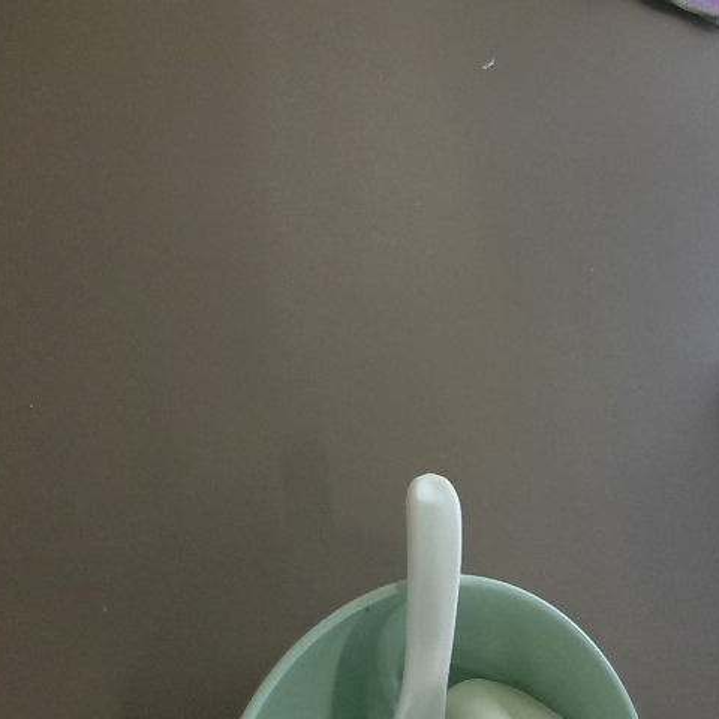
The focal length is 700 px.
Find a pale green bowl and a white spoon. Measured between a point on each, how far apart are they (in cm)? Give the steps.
Pale green bowl: at (516, 640), depth ≈ 23.3 cm
White spoon: at (423, 692), depth ≈ 22.4 cm
Offset in the image plane ≈ 3.3 cm
Depth offset = 23.3 - 22.4 = 0.9 cm
Straight-line distance = sqrt(offset in the image plane^2 + depth offset^2) = sqrt(3.3^2 + 0.9^2) = 3.4 cm
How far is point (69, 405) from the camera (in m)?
0.25
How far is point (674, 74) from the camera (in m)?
0.42
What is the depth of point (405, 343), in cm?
30.1
